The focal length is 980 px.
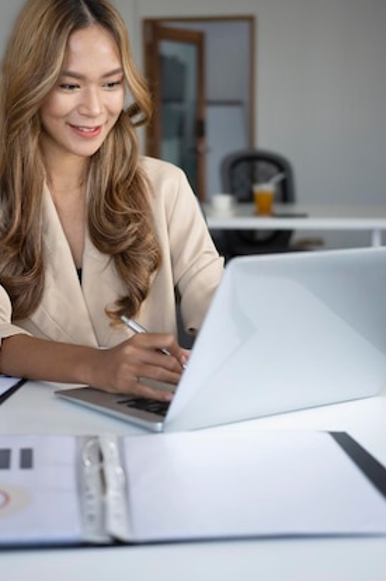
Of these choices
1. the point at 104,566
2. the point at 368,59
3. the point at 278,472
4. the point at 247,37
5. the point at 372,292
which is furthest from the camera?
the point at 247,37

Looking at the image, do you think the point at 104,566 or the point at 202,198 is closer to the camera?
the point at 104,566

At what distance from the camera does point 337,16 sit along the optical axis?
7.08 metres

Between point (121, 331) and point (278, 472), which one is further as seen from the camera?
point (121, 331)

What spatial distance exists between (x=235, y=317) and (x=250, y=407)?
0.51ft

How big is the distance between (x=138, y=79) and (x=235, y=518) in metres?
1.03

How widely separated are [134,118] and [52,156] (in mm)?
203

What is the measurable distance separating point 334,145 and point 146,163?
5652mm

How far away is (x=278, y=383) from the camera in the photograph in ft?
3.35

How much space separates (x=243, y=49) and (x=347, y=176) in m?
2.54

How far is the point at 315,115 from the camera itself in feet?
23.7

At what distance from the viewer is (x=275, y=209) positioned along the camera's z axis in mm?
4379

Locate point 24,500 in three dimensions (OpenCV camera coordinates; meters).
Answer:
(-0.13, 0.16, 0.76)

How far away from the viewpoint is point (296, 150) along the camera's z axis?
23.9ft

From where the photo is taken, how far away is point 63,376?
1224 mm

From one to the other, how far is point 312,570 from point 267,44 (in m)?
6.84

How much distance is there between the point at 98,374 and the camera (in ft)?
3.86

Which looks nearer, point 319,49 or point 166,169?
point 166,169

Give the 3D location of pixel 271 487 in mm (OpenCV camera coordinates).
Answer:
(63, 159, 801)

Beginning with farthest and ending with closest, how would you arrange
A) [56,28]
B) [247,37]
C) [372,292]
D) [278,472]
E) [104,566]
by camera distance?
1. [247,37]
2. [56,28]
3. [372,292]
4. [278,472]
5. [104,566]

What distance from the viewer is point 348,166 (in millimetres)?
7221

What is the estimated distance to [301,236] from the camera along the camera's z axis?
751cm

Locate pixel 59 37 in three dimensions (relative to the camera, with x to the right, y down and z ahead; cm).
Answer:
(-21, -40, 154)
